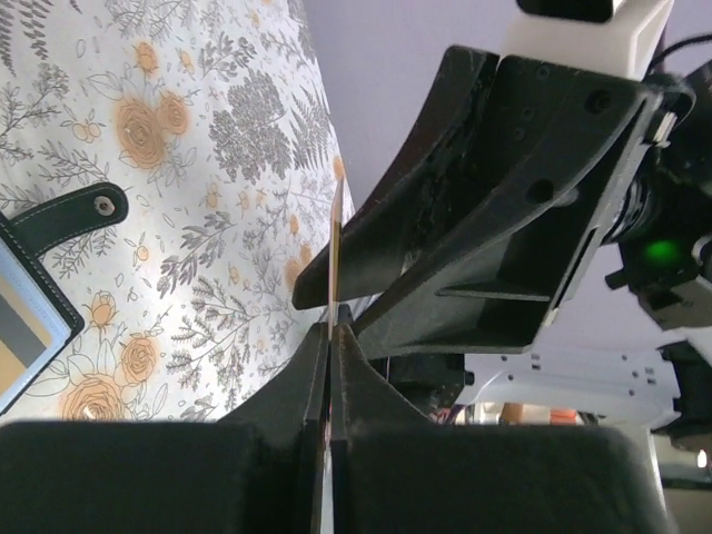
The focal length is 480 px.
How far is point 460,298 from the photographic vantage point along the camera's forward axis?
176 mm

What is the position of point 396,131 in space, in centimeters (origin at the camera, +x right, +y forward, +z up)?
(5.7, 68.7, 19.3)

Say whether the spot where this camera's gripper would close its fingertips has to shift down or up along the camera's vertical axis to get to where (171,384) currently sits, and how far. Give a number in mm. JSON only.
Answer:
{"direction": "down", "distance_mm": 56}

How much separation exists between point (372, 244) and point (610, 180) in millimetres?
85

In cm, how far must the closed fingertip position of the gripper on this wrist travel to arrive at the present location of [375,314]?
1.6

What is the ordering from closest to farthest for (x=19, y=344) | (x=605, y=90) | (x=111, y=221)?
(x=605, y=90) < (x=19, y=344) < (x=111, y=221)

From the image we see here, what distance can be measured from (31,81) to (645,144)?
0.908 ft

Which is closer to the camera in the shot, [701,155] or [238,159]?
[701,155]

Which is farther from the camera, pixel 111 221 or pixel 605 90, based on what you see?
pixel 111 221

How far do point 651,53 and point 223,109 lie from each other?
1.037ft

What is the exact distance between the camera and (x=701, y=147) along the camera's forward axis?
8.15 inches

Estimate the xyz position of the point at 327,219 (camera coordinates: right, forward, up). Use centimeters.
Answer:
(-3.6, 59.2, 5.8)

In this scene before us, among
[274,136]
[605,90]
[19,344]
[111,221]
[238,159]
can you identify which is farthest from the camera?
[274,136]

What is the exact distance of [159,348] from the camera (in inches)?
11.71

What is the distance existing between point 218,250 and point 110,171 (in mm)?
109

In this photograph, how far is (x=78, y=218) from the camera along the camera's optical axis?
0.23 meters

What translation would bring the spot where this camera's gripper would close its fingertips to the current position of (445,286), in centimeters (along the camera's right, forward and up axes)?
(3.8, 1.8, 1.4)

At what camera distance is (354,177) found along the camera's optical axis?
728mm

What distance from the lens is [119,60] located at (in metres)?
0.29

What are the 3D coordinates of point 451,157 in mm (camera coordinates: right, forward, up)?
(37, 188, 43)

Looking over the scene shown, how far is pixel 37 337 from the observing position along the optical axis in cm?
21.0

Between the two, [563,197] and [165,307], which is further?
[165,307]

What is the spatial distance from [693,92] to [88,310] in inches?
11.97

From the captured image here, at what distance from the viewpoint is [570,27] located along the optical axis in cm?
17.8

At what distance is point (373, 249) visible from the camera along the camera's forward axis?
184mm

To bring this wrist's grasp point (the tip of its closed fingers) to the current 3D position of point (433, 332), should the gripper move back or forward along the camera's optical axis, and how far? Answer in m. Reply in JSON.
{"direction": "forward", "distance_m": 0.027}

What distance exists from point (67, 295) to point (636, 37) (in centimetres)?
27.2
